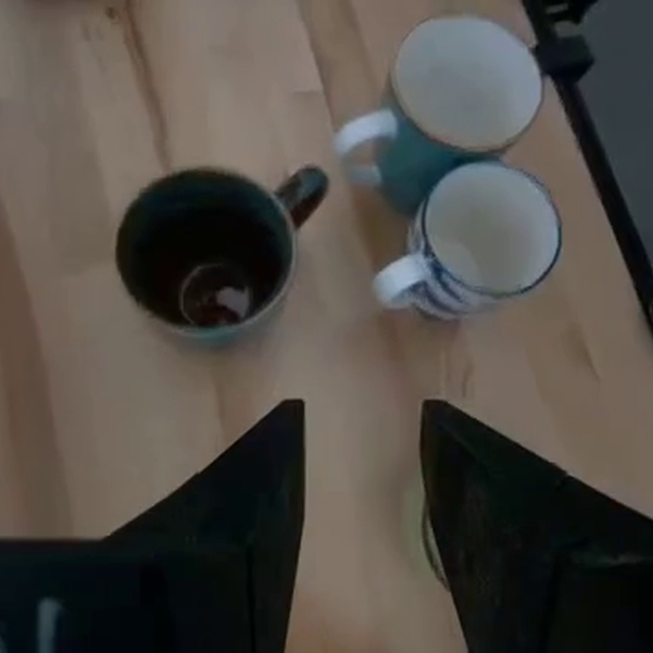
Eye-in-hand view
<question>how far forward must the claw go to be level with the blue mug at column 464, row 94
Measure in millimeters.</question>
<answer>286 millimeters</answer>
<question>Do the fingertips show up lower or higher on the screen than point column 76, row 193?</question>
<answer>lower</answer>
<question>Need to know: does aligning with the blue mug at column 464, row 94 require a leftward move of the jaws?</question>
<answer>nope</answer>
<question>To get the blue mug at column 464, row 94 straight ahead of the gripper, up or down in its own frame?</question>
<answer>up</answer>
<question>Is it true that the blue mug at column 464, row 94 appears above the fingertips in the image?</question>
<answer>yep</answer>
